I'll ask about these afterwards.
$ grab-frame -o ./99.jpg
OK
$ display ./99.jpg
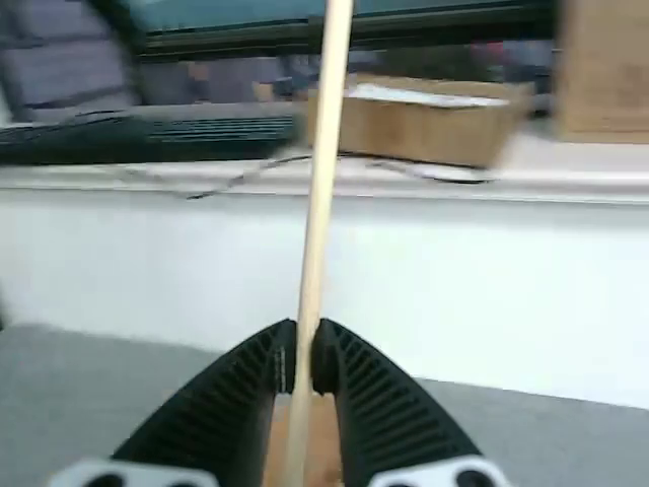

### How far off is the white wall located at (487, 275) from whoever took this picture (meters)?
Approximately 0.458 m.

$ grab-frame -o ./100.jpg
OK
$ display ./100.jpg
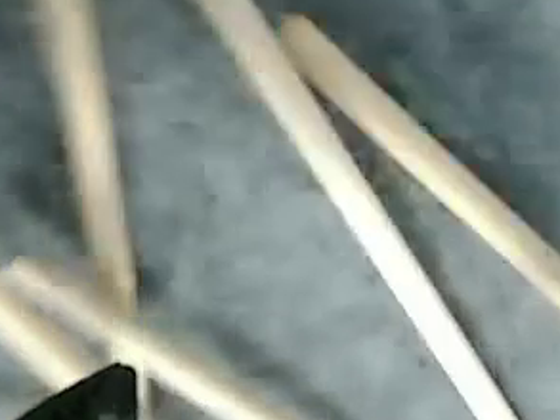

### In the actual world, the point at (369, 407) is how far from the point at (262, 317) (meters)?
~0.025 m

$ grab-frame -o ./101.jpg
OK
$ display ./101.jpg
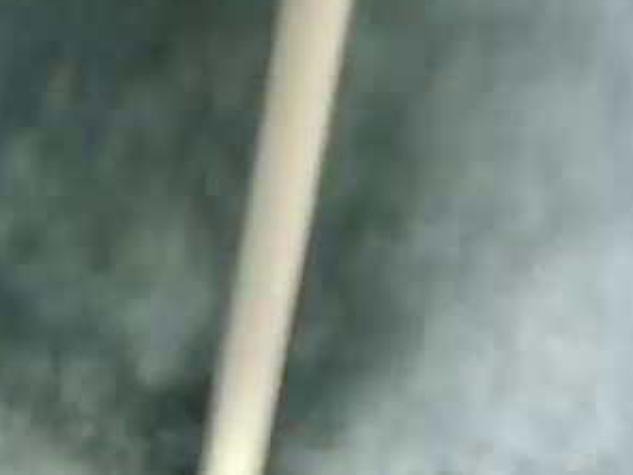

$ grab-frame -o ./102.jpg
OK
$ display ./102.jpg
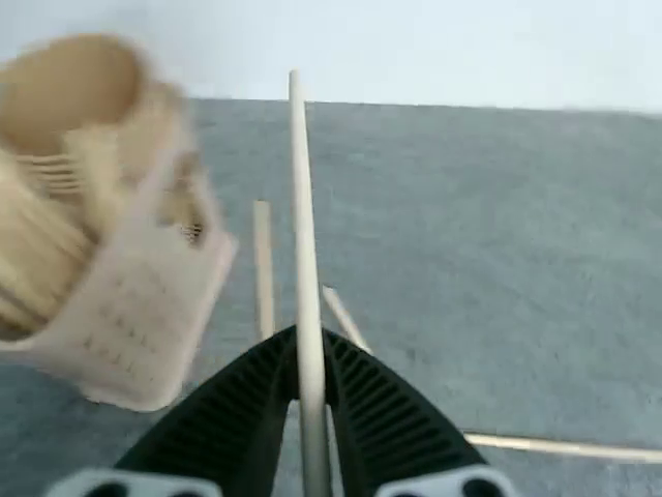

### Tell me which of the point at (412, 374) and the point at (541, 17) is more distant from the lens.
The point at (541, 17) sits farther back.

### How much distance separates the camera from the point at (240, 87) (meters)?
Looks like 0.438 m.

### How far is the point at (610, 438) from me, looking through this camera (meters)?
It's roughly 0.306 m from the lens.

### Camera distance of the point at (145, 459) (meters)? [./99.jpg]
About 0.076 m from the camera.

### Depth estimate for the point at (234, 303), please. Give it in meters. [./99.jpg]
Roughly 0.571 m.

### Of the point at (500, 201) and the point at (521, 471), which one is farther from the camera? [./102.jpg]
I'd go with the point at (500, 201).

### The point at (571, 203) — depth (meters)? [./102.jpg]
Looks like 0.392 m.

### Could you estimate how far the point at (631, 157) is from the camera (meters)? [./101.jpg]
It's roughly 0.098 m from the lens.

